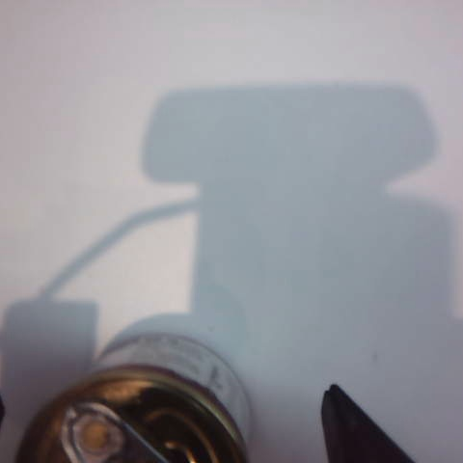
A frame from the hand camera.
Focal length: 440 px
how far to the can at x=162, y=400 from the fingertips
2 mm.
